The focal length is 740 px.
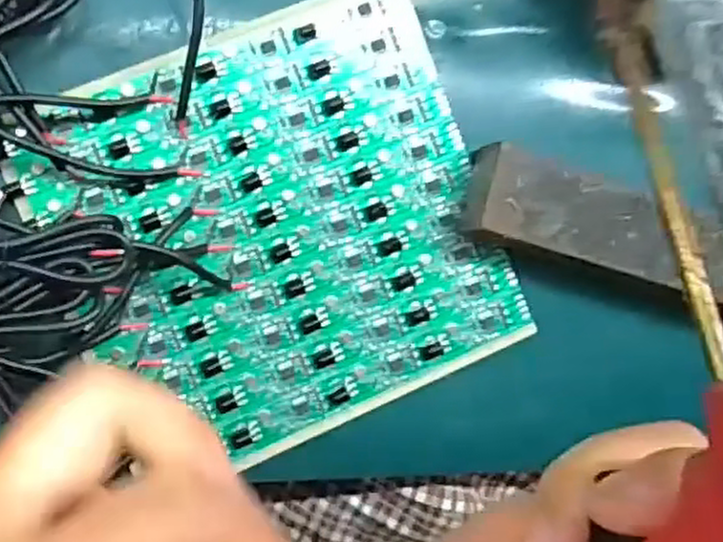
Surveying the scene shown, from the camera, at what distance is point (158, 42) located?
9.63 inches

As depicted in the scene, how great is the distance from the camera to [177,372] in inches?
9.80

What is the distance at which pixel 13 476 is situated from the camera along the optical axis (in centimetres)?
14.7

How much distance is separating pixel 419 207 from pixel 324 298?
0.159ft

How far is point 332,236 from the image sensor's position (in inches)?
10.44

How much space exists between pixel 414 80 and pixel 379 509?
0.183 metres

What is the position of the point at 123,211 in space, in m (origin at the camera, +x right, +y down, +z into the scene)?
(-0.081, -0.020, 0.242)

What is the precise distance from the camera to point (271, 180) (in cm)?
25.7

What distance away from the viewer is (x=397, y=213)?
0.273 m

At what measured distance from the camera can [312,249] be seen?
26.3cm

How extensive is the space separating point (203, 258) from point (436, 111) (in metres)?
0.100

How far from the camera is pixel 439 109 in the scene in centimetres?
27.6

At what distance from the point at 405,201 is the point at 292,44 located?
0.069m

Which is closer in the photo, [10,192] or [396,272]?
[10,192]

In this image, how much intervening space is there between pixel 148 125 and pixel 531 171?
0.132m

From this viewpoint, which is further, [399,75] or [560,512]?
[399,75]

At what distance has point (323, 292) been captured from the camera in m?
0.265

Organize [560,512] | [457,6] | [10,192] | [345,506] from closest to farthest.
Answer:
[560,512], [10,192], [457,6], [345,506]

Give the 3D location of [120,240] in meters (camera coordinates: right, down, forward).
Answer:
(-0.071, -0.009, 0.208)

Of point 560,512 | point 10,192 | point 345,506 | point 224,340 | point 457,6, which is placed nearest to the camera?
point 560,512

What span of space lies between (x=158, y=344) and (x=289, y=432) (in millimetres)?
56

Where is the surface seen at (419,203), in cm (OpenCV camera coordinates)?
(1.9, -2.5, 27.6)
